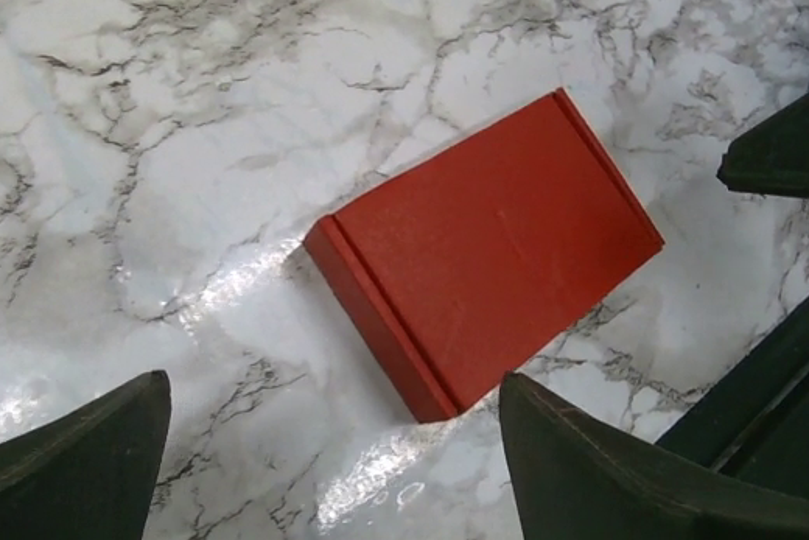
Forward gap along the tool axis between gripper tips and the red paper box at pixel x=470, y=259 in millimetres? Tell me briefly. Still 72 mm.
Is the gripper to the left of the red paper box at pixel x=470, y=259 in the image? (yes/no) Yes
